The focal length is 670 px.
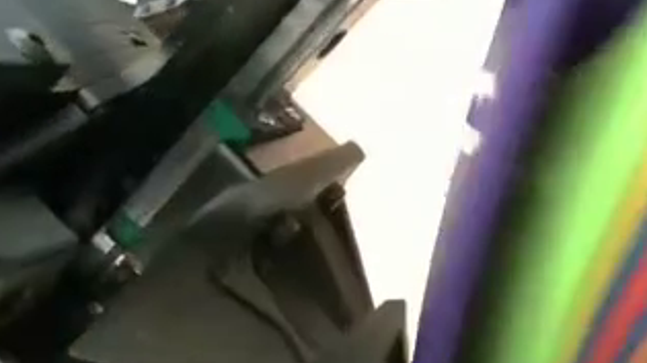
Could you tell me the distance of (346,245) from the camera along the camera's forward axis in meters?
0.133

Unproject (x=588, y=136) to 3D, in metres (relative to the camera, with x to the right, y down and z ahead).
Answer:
(0.027, -0.005, 0.065)

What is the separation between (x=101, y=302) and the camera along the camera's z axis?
12.0 centimetres

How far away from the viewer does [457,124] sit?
0.231 m

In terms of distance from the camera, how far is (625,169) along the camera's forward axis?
6.4 centimetres

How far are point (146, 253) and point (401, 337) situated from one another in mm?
46

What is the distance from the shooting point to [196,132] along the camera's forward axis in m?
0.106

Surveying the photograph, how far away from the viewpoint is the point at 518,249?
7.2 centimetres

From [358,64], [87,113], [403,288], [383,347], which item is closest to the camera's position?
[383,347]

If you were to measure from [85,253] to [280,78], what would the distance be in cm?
4.4

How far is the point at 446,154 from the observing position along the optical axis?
0.757 ft

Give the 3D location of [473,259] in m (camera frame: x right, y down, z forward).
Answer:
(0.017, 0.009, 0.074)

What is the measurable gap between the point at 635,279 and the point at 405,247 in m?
0.169

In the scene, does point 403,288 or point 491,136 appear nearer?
point 491,136

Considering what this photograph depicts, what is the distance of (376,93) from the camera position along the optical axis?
293mm

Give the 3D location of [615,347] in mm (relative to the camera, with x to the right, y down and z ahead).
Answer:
(34, 20, 73)

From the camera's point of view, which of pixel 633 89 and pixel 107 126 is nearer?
pixel 633 89

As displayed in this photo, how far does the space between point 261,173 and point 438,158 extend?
0.138 meters

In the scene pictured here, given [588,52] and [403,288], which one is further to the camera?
[403,288]

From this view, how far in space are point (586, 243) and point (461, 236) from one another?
14 mm

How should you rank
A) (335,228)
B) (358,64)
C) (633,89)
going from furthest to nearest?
(358,64)
(335,228)
(633,89)

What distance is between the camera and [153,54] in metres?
0.119

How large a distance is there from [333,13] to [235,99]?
0.021 m
